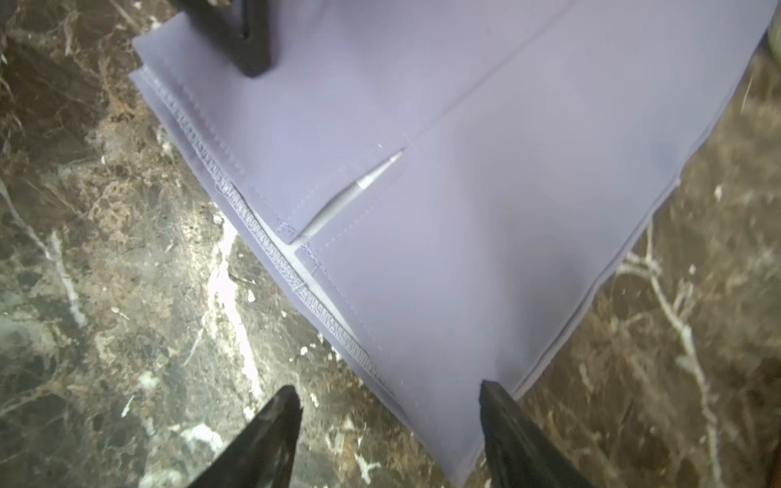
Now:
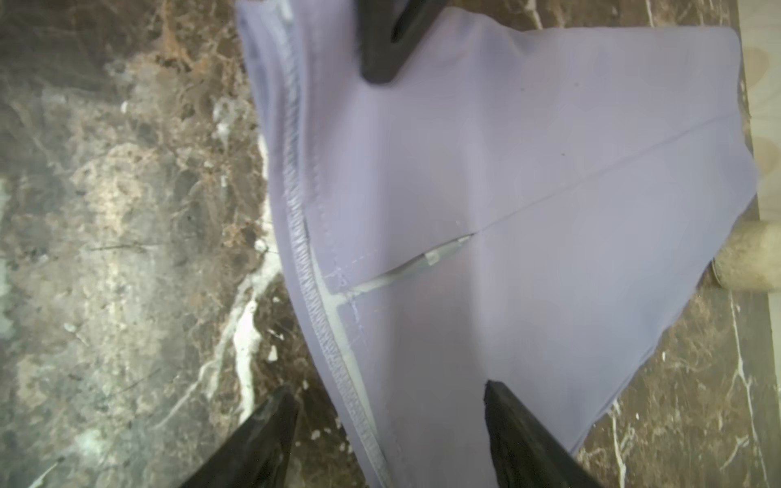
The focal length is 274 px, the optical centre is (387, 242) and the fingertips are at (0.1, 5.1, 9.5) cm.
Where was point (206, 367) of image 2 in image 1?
[205, 317]
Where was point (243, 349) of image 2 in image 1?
[227, 298]
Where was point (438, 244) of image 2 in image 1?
[368, 169]
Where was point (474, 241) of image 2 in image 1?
[407, 153]
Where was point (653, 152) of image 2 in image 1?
out of view
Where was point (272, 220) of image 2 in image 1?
[217, 203]
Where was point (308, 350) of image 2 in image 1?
[278, 287]
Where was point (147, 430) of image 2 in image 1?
[179, 367]
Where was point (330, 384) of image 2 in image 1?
[304, 310]
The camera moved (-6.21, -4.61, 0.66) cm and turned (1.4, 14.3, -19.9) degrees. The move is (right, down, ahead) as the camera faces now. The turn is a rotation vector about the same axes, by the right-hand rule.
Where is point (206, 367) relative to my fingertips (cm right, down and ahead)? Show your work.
Match in image 1: (205, 317)
Lens distortion: small
Without the rotation = (205, 317) rotated by (-1.4, -14.3, 19.9) degrees = (61, 246)
Disparity in x = 61 − 206 = -145 px
Pixels from centre = 61 − 387 = -326 px
Depth = (focal length × move right − pixels from centre × move ahead) ÷ disparity = (274 × (-6.21) − (-326) × 0.66) ÷ (-145) = (-1701.54 − (-215.16)) ÷ (-145) = -1486.38 ÷ (-145) = 10.3 cm
Right of the camera ≈ -6.9 cm
Down from the camera ≈ 4.4 cm
From the fingertips = (right, down, depth) − fingertips = (-6.9, 4.4, 10.3) − (0.1, 5.1, 9.5) = (-7.0, -0.7, 0.8) cm
Between the fingers? no
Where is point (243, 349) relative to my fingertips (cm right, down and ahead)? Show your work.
Match in image 1: (227, 298)
Lens distortion: small
Without the rotation = (227, 298) rotated by (-1.4, -14.3, 19.9) degrees = (103, 234)
Disparity in x = 103 − 243 = -140 px
Pixels from centre = 103 − 387 = -284 px
Depth = (focal length × move right − pixels from centre × move ahead) ÷ disparity = (274 × (-6.21) − (-284) × 0.66) ÷ (-140) = (-1701.54 − (-187.44)) ÷ (-140) = -1514.1 ÷ (-140) = 10.8 cm
Right of the camera ≈ -5.7 cm
Down from the camera ≈ 3.9 cm
From the fingertips = (right, down, depth) − fingertips = (-5.7, 3.9, 10.8) − (0.1, 5.1, 9.5) = (-5.8, -1.2, 1.3) cm
Between the fingers? no
